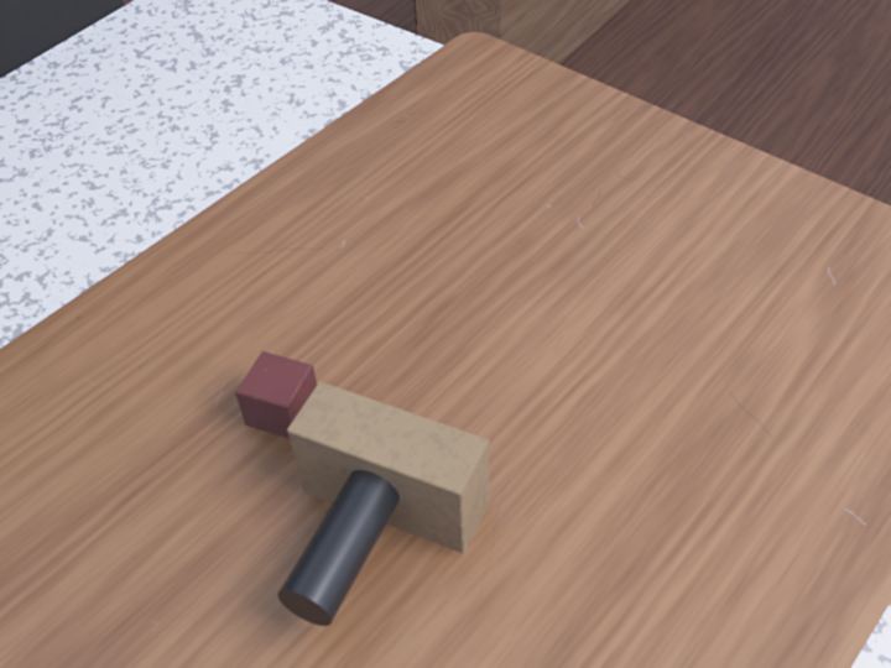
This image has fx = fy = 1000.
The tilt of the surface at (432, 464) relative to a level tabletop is 0°.
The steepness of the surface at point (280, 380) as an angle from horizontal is 0°.
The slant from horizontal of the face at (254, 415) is 90°.
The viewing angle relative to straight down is 42°.
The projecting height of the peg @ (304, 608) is 51 mm.
